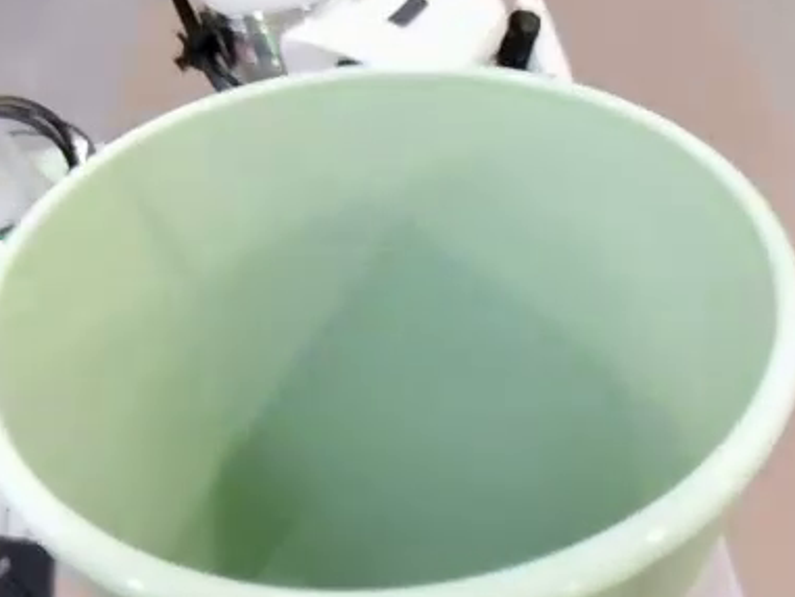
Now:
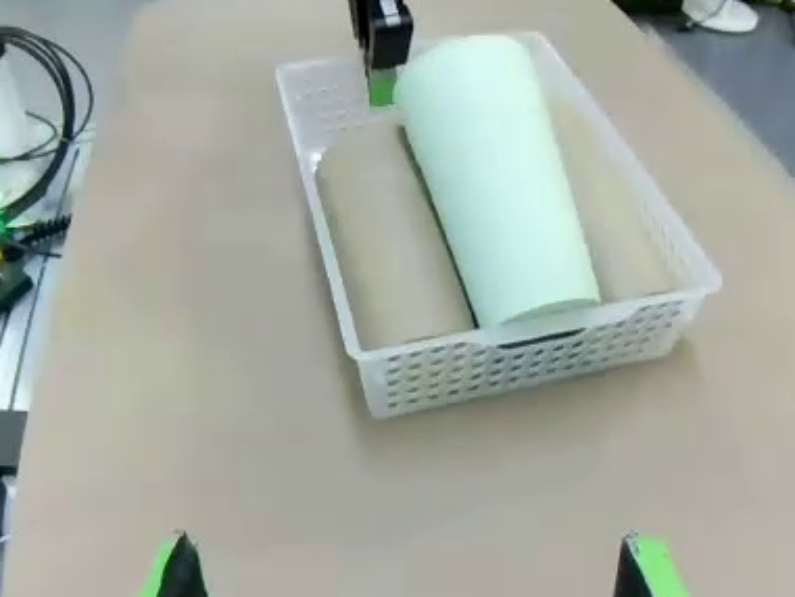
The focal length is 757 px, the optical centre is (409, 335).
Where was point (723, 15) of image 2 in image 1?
out of view
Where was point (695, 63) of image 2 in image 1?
out of view
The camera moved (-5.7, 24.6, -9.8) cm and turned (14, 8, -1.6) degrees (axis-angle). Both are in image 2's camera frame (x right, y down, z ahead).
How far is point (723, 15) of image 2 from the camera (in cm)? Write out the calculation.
Match in image 1: out of view, so can't triangulate
Depth ≈ 277.1 cm
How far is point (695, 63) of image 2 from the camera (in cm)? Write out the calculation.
Match in image 1: out of view, so can't triangulate
Depth ≈ 258.5 cm
